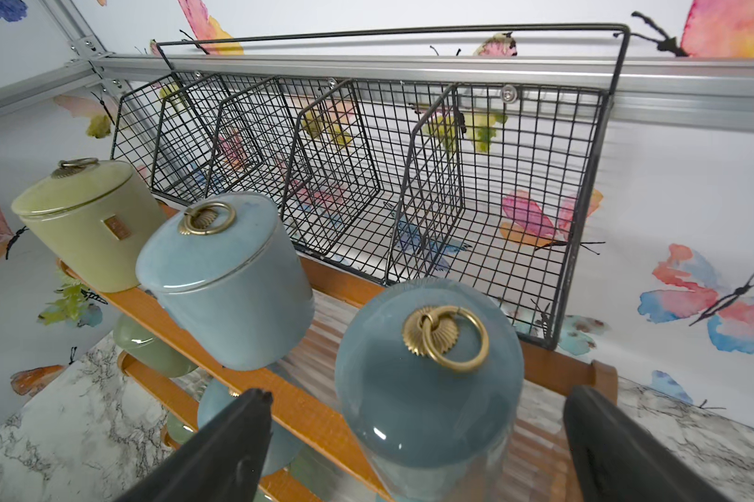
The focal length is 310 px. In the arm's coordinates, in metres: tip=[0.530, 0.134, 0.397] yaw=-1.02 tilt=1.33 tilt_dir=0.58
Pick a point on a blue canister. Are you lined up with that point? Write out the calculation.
Blue canister: at (445, 377)
Spot straight below the gripper: (431, 432)
Gap right in the image ≈ 0.006 m
Gap up in the image ≈ 0.014 m
Image right, in the arm's axes = (cos(yaw), sin(yaw)) = (cos(-1.02), sin(-1.02)) = (0.523, -0.852)
Image up, in the arm's axes = (-sin(yaw), cos(yaw)) = (0.852, 0.523)
Move = gap right * image right + gap up * image up = 0.006 * (0.523, -0.852) + 0.014 * (0.852, 0.523) = (0.015, 0.002) m
New position = tip + move = (0.530, 0.134) + (0.015, 0.002) = (0.545, 0.136) m
Distance to move = sqrt(0.015^2 + 0.002^2) = 0.015 m
Lined up (within 0.02 m)? 0.015 < 0.02, so yes
